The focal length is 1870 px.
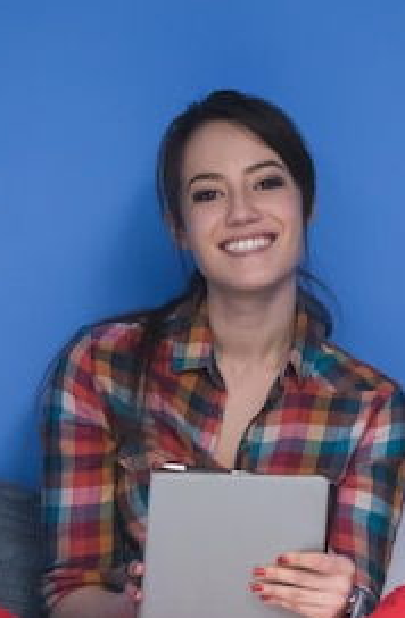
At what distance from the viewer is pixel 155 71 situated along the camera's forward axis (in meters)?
2.95

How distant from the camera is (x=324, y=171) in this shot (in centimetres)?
294

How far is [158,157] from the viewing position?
2867 millimetres

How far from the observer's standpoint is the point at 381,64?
2.96 metres

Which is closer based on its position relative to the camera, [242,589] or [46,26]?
[242,589]

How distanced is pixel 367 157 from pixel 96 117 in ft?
1.40

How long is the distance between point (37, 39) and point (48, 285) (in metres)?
0.39

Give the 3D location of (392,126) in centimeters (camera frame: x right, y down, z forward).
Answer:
(30, -28, 295)

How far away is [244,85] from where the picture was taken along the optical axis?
9.70 feet

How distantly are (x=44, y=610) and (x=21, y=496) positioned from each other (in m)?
0.18

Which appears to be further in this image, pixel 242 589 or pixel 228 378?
pixel 228 378

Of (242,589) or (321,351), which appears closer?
(242,589)

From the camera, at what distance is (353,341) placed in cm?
291

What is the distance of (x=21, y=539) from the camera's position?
2.70 metres

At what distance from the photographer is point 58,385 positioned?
2.65 m

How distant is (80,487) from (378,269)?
624 millimetres

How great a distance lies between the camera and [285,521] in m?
2.17

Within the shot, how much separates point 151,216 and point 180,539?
87 cm

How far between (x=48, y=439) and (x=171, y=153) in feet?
1.49

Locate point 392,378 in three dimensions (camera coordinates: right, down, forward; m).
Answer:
(0.29, 0.11, 2.85)

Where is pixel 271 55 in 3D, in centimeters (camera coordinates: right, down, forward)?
(11, -40, 297)
